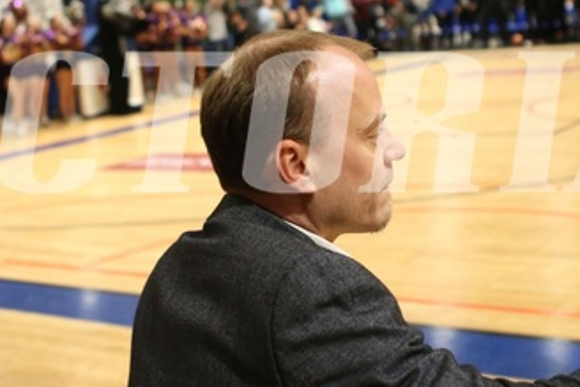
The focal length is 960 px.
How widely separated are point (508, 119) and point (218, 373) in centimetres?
998

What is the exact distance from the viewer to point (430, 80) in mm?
15757

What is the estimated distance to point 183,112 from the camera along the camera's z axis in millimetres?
14862

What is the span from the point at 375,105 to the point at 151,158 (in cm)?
935

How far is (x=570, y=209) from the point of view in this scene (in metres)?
6.34

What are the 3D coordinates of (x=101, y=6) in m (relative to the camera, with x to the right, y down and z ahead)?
(-2.83, -2.81, 14.29)

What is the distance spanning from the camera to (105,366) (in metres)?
4.40

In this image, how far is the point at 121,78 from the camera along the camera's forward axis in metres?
15.0

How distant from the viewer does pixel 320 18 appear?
815 inches

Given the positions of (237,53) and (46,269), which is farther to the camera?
(46,269)

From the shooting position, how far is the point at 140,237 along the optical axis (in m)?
6.84

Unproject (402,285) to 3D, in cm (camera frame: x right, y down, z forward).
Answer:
(59, 48, 509)

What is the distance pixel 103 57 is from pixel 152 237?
8596mm

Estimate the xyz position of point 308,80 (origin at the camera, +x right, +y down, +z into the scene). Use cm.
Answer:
(3, -15, 130)

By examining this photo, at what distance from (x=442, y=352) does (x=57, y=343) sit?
3.84 m

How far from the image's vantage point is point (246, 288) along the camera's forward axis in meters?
1.21

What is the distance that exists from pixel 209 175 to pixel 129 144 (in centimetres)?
341

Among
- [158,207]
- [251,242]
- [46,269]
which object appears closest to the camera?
[251,242]

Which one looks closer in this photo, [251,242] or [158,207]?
[251,242]

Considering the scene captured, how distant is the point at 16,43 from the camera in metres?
14.8

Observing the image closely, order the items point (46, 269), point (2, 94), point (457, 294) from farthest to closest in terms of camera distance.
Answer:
point (2, 94), point (46, 269), point (457, 294)

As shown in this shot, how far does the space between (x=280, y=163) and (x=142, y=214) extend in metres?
6.45

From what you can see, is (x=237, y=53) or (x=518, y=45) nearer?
(x=237, y=53)
